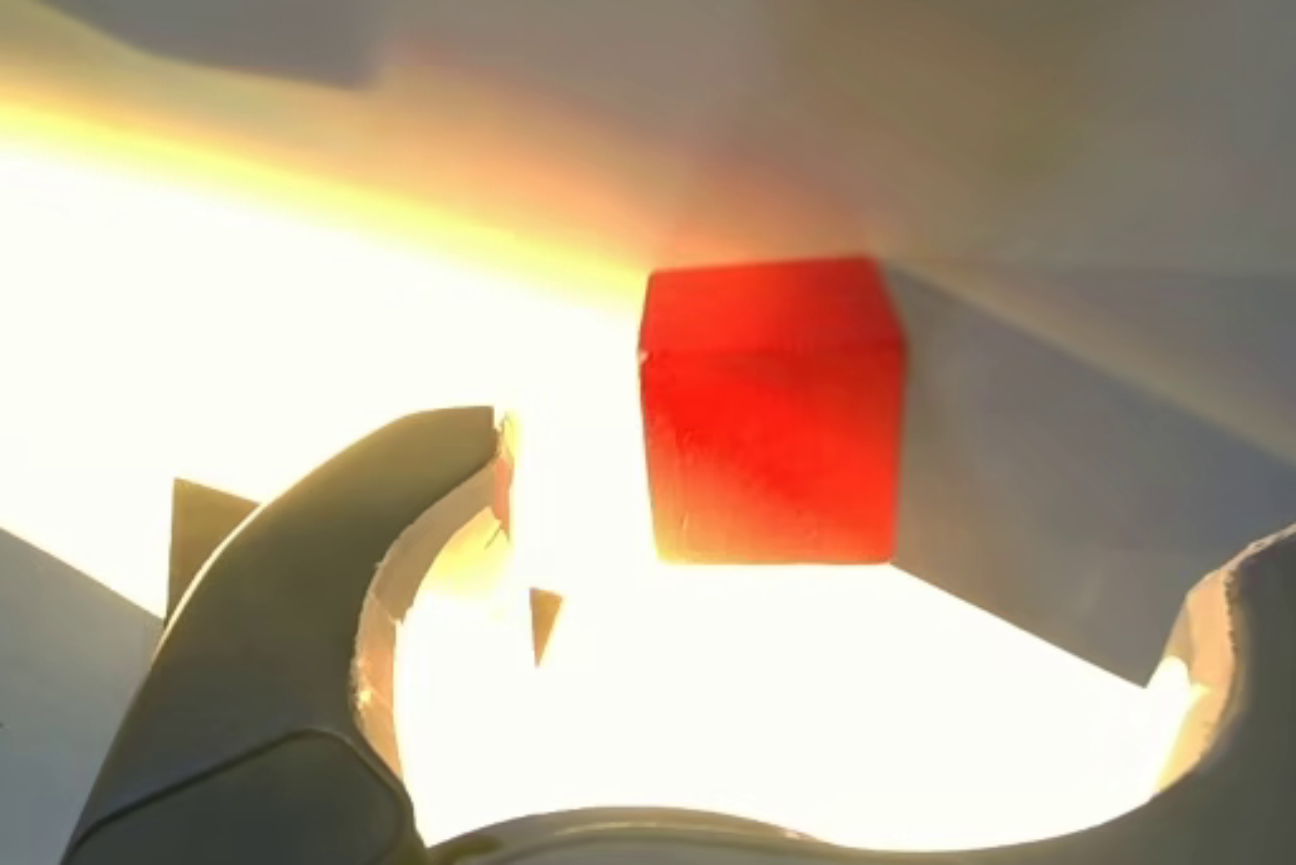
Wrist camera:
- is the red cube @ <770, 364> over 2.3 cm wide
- Yes.
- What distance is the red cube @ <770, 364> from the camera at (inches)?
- 5.8 in.
